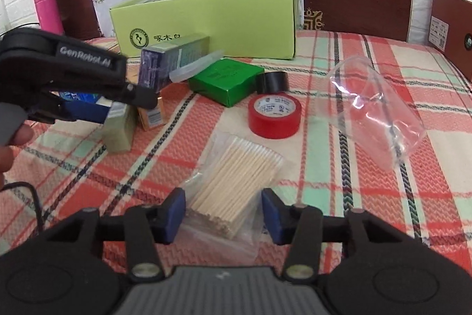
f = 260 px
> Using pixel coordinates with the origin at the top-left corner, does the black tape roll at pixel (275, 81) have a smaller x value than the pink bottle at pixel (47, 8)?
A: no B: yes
A
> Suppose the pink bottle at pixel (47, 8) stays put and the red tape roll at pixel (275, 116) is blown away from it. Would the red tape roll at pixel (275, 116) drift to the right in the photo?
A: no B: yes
B
